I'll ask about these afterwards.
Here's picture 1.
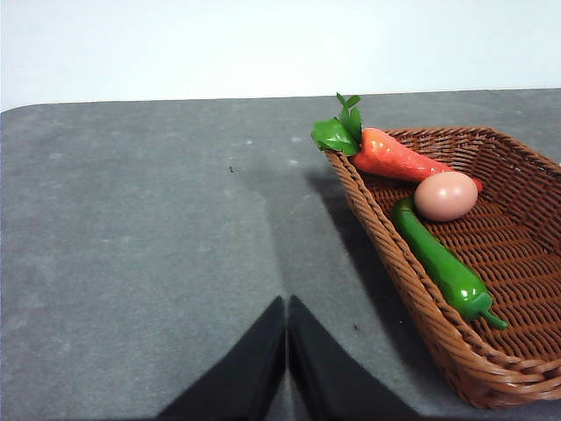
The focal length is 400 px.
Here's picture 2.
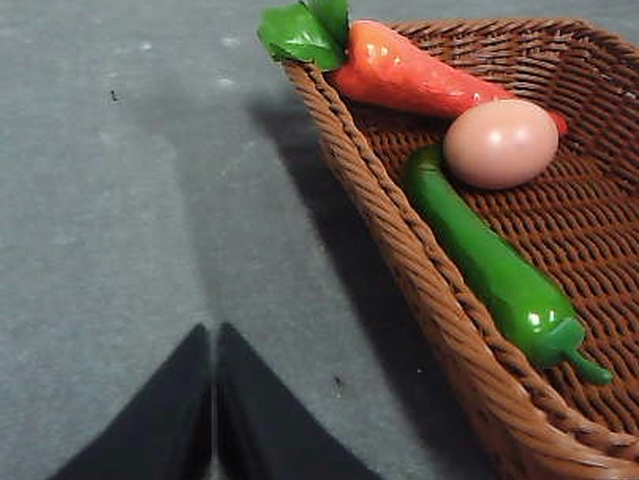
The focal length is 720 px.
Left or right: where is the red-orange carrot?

right

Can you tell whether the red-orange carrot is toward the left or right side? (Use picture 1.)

right

